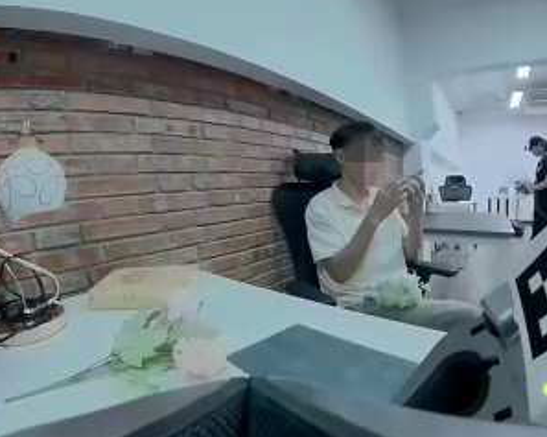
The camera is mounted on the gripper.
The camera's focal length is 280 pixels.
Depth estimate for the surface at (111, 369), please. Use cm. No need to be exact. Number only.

29

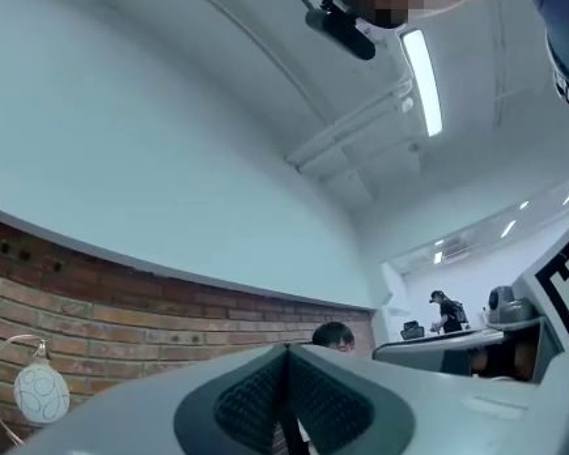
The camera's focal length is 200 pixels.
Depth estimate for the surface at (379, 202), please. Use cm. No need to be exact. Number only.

313

